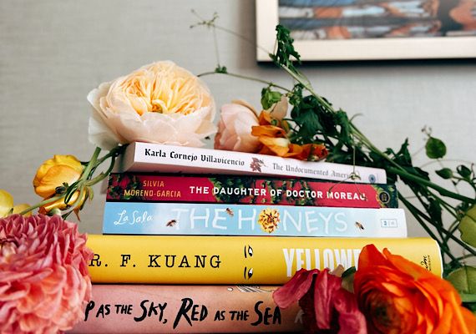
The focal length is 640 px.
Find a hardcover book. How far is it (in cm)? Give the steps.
Position in the image: (235, 257)
Edge pixels: (89, 262), (438, 252)
Apparent size = sqrt((438 - 89)^2 + (262 - 252)^2) = 349 px
Real size ≈ 22.6 cm
Distance from the camera = focal length * real size / apparent size = 640 * 22.6 / 349 = 41.4 cm
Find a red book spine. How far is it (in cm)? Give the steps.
Position in the image: (247, 190)
Edge pixels: (109, 185), (395, 195)
Apparent size = sqrt((395 - 109)^2 + (195 - 185)^2) = 286 px
Real size ≈ 20.2 cm
Distance from the camera = focal length * real size / apparent size = 640 * 20.2 / 286 = 45.2 cm
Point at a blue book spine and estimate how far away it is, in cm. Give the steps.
Position in the image: (250, 220)
Edge pixels: (105, 217), (406, 225)
Apparent size = sqrt((406 - 105)^2 + (225 - 217)^2) = 301 px
Real size ≈ 20.7 cm
Distance from the camera = focal length * real size / apparent size = 640 * 20.7 / 301 = 44.0 cm
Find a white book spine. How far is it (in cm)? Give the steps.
Position in the image: (237, 164)
Edge pixels: (124, 154), (385, 174)
Apparent size = sqrt((385 - 124)^2 + (174 - 154)^2) = 262 px
Real size ≈ 18.4 cm
Distance from the camera = focal length * real size / apparent size = 640 * 18.4 / 262 = 44.9 cm
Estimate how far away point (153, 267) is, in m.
0.408
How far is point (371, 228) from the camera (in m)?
0.454
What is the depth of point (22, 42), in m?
0.650
